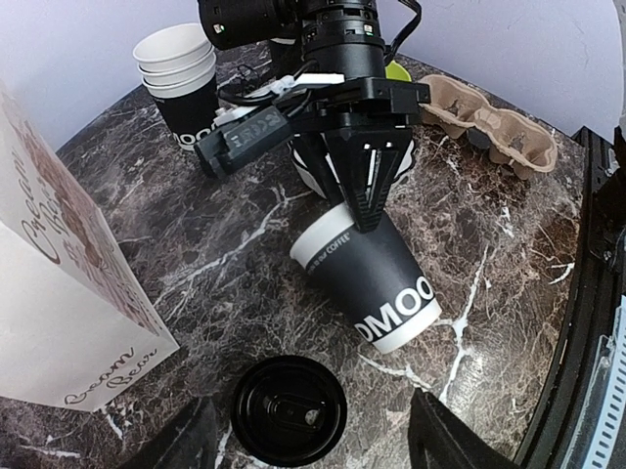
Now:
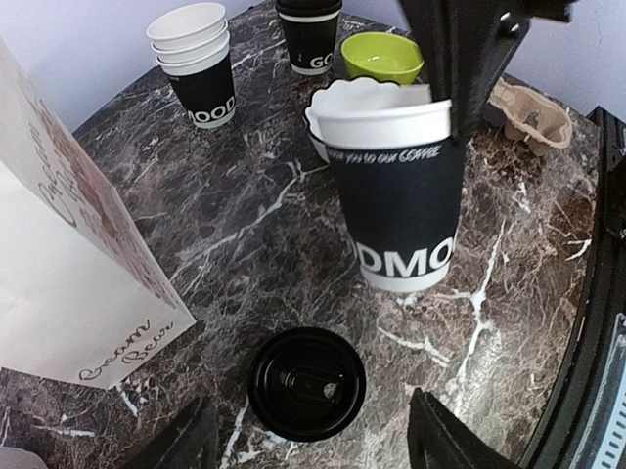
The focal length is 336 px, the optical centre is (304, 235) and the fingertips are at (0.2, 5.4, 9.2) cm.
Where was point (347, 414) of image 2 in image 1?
[329, 440]
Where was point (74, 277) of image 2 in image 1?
[59, 310]
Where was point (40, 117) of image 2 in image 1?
[24, 143]
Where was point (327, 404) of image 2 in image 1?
[309, 430]
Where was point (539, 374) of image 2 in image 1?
[520, 398]
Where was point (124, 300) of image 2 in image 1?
[108, 330]
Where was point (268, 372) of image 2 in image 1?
[251, 399]
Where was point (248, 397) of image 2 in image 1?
[231, 422]
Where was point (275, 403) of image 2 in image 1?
[258, 429]
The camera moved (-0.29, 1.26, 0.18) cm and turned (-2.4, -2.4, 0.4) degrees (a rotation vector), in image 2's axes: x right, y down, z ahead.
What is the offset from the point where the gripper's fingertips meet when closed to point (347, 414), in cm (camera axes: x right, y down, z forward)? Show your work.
Same point in image 1: (329, 440)
Lens distortion: too large to triangulate
Depth by eye ≈ 21.7 cm
Right of the camera ≈ 3.1 cm
Down from the camera ≈ 12.8 cm
From the fingertips = (right, down, depth) − fingertips = (3.1, 12.8, 21.7) − (0.2, 5.4, 9.2) = (2.9, 7.4, 12.5) cm
Between the fingers? no
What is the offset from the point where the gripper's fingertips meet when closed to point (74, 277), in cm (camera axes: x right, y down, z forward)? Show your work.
Same point in image 1: (59, 310)
Lens distortion: too large to triangulate
Depth by eye ≈ 14.7 cm
Right of the camera ≈ -12.1 cm
Down from the camera ≈ 2.2 cm
From the fingertips = (right, down, depth) − fingertips = (-12.1, 2.2, 14.7) − (0.2, 5.4, 9.2) = (-12.3, -3.2, 5.5) cm
Between the fingers? no
